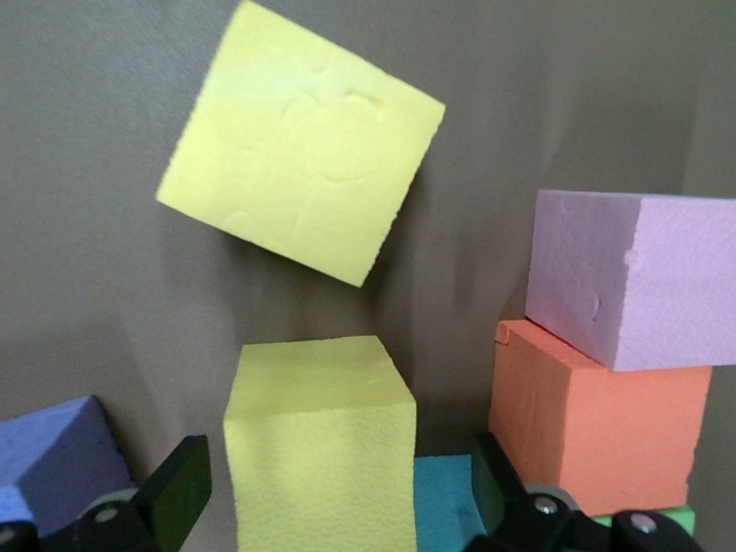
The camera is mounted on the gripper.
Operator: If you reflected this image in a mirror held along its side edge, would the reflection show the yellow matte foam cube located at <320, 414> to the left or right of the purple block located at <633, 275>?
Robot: Right
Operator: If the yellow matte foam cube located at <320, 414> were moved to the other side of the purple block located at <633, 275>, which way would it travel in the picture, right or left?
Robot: Right
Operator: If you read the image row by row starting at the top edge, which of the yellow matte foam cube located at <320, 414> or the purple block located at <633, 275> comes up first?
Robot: The purple block
